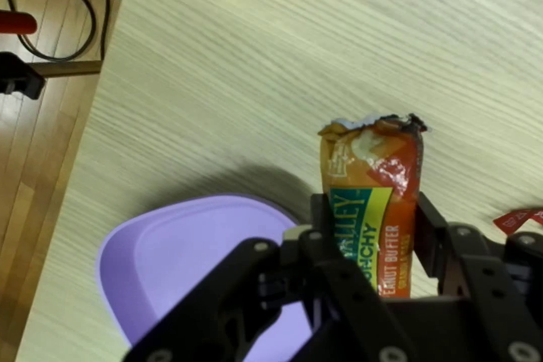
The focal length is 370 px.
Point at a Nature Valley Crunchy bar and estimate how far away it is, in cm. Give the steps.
Location: (372, 147)
Edge pixels: (331, 206), (416, 206)
Apparent size = 416 - 331 = 85 px
Real size ~ 3.4 cm
Distance from the camera = focal length * real size / apparent size = 370 * 3.4 / 85 = 14.8 cm
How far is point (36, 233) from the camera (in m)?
1.31
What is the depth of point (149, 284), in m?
0.32
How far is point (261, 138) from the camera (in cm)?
26.3
